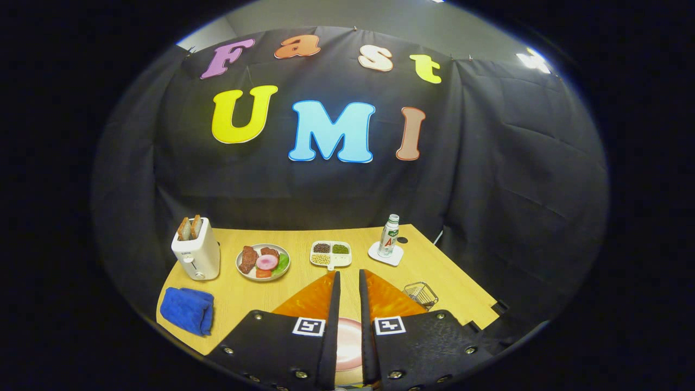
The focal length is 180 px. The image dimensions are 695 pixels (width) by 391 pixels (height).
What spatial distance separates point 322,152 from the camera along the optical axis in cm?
70.1

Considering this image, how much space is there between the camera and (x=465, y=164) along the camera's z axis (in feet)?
2.80

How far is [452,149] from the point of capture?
0.85 metres

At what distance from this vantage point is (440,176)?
0.91 metres

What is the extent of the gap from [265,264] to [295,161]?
46.6 cm

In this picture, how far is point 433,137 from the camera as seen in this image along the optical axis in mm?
802

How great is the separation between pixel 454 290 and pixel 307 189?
2.474 feet

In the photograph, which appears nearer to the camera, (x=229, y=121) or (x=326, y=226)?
(x=229, y=121)

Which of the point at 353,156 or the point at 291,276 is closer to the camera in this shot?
the point at 291,276

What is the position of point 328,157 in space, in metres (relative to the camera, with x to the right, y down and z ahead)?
(-0.094, -0.217, 0.720)

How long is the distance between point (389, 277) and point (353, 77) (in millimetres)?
927

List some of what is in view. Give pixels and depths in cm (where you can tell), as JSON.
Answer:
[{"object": "pink plate", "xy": [348, 343]}, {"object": "folded blue towel", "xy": [187, 309]}, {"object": "bottle", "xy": [389, 235], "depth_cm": 65.6}, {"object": "wire cutlery holder", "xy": [420, 295]}, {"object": "white toaster", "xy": [196, 254]}, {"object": "wooden table", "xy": [304, 236], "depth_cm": 78.4}]

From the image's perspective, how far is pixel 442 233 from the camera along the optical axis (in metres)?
1.06

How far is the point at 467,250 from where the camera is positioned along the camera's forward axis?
863mm

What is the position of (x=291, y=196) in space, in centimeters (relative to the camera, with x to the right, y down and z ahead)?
(-25.8, -3.3, 74.4)

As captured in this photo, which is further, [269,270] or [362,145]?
[362,145]

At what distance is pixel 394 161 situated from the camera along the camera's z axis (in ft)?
2.65

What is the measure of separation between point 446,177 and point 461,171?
0.11 meters
